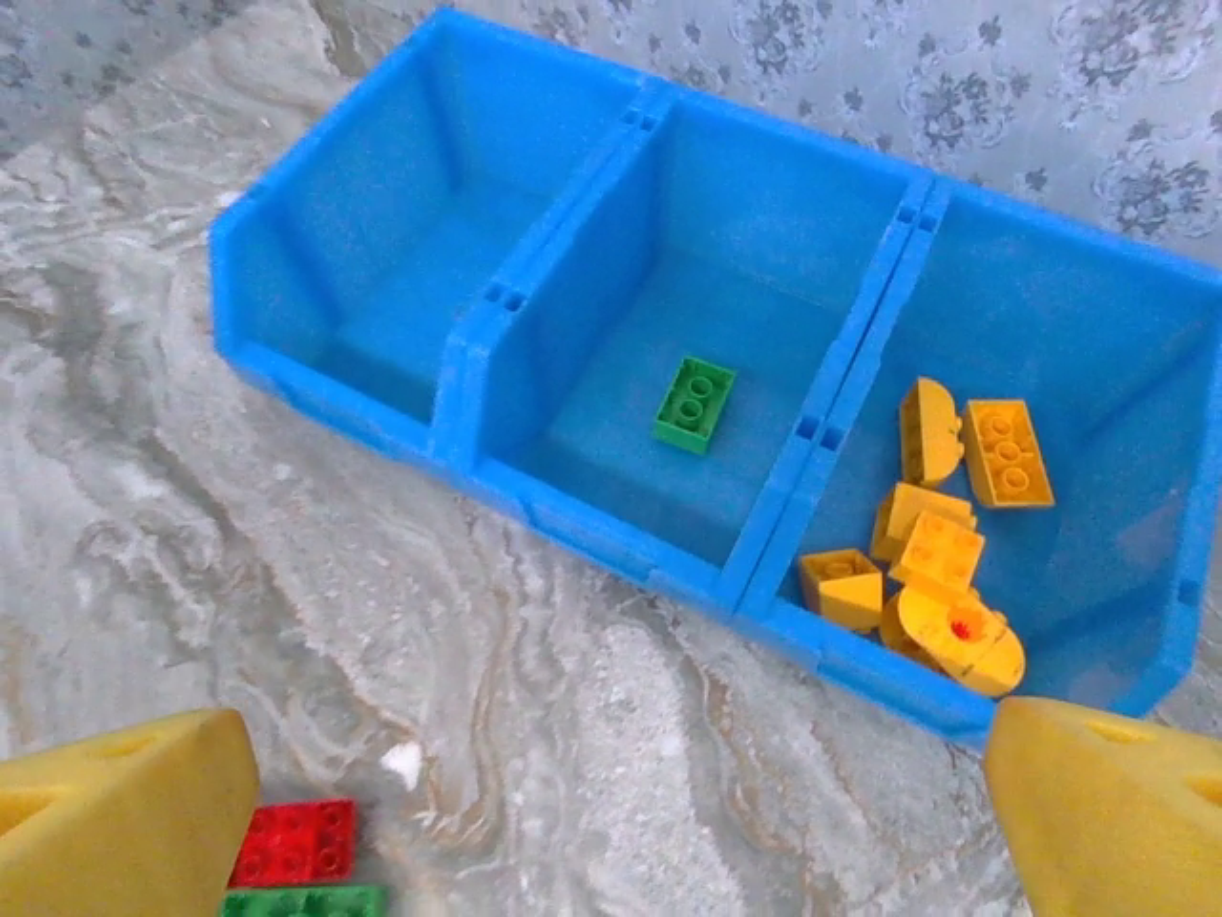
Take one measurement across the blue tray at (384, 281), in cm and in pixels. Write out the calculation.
Real span ≈ 24.7 cm
Endpoints: (652, 586), (811, 132)
Span in the image = √((811 − 652)² + (586 − 132)²) = 481 px
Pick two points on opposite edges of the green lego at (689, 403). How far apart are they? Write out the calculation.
Real span ≈ 3.1 cm
Endpoints: (666, 394), (718, 414)
Span in the image = √((718 − 666)² + (414 − 394)²) = 56 px
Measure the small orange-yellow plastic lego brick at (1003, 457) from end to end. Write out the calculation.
Real span ≈ 6.3 cm
Endpoints: (990, 400), (1016, 507)
Span in the image = √((1016 − 990)² + (507 − 400)²) = 110 px
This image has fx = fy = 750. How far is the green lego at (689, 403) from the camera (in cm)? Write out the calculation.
Distance from the camera = focal length × real span / span in the image = 750 × 3.1 / 56 = 41.5 cm
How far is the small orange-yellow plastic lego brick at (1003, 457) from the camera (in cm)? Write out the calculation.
Distance from the camera = focal length × real span / span in the image = 750 × 6.3 / 110 = 43.0 cm
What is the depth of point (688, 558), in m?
0.344
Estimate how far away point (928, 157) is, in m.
0.450
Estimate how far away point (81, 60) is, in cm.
60.0
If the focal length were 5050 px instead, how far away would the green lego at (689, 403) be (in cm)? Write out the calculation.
Distance from the camera = focal length × real span / span in the image = 5050 × 3.1 / 56 = 279.6 cm
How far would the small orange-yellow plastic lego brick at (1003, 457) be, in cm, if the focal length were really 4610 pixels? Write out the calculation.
Distance from the camera = focal length × real span / span in the image = 4610 × 6.3 / 110 = 264.0 cm
